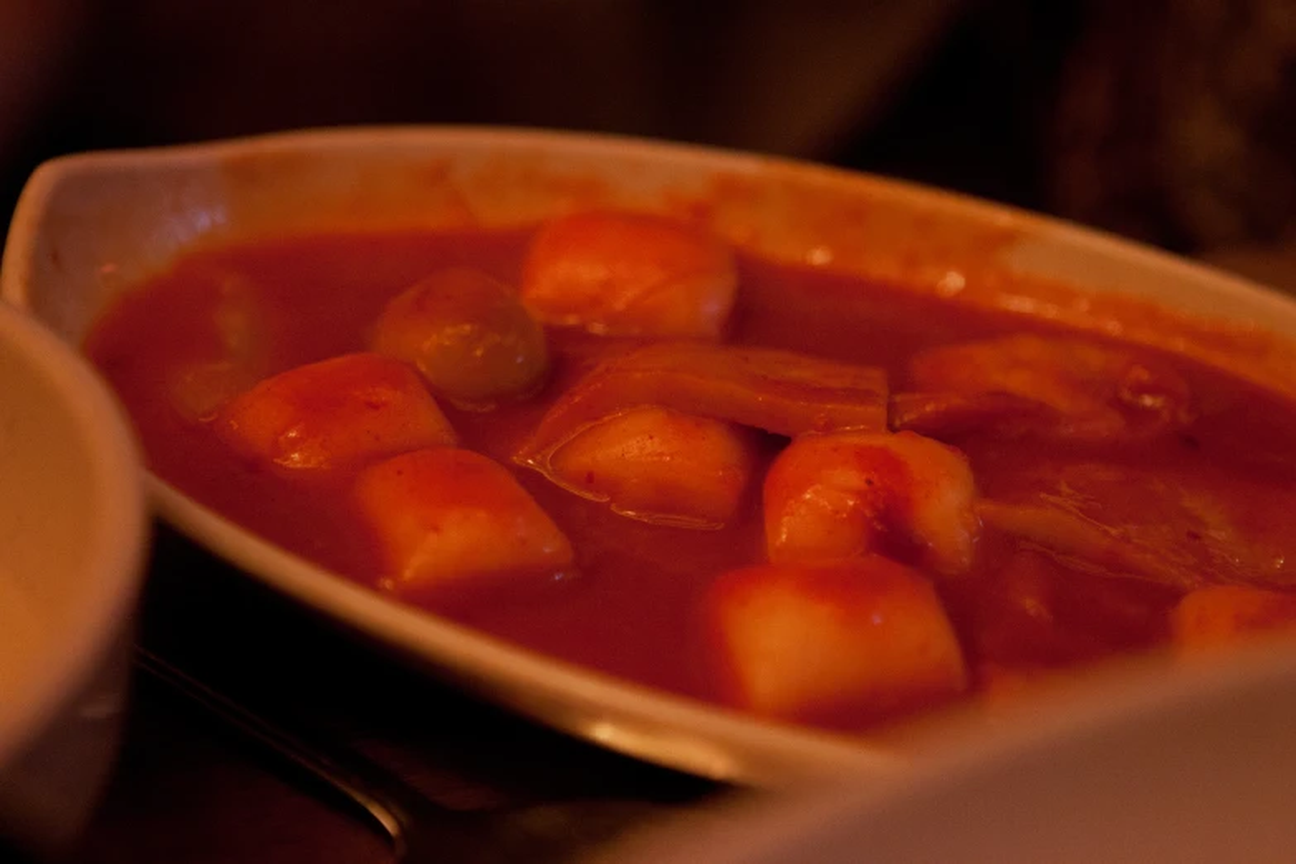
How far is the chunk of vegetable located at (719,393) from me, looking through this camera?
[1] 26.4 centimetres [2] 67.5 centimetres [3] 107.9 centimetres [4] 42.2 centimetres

[1]

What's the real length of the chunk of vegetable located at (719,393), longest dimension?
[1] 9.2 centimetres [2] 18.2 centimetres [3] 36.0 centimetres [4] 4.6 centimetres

[4]

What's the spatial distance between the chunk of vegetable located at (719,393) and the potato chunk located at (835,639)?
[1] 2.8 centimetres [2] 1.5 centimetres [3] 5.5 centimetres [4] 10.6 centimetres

[3]

